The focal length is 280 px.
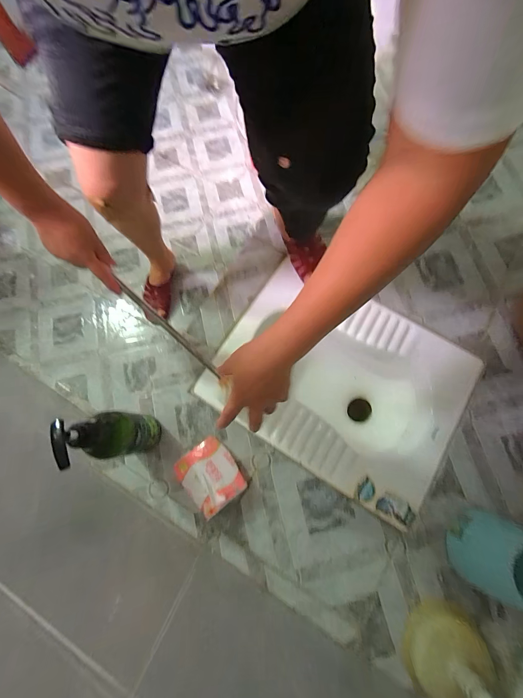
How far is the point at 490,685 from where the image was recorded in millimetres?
428

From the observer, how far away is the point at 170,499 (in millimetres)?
560

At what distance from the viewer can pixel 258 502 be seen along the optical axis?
0.558m

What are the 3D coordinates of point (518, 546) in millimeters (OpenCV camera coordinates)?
(418, 320, 461)

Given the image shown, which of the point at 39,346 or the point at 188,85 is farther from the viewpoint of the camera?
the point at 188,85

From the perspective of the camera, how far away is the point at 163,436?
58.9cm

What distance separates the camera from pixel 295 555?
0.529 meters

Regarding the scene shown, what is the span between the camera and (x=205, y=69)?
1159 millimetres

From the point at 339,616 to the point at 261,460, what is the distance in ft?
0.960

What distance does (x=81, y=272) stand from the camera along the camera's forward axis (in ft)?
3.162

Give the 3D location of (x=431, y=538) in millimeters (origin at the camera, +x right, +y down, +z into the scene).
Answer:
(318, 354, 531)

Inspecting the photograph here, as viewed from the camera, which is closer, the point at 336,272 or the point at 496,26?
the point at 496,26

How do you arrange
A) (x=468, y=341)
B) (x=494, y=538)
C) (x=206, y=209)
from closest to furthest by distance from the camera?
(x=494, y=538)
(x=468, y=341)
(x=206, y=209)

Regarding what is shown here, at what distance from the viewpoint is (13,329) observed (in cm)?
90.0

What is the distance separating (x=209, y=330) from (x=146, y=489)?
352 mm

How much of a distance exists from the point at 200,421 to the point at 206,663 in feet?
1.236

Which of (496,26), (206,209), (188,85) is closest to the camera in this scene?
(496,26)

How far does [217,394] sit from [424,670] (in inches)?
22.84

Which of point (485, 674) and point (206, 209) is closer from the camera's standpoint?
point (485, 674)

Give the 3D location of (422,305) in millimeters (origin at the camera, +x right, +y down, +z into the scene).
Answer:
(380, -101, 669)

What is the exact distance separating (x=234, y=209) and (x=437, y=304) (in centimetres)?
75.4

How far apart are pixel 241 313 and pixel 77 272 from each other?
2.245 feet

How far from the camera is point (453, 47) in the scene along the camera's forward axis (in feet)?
0.489
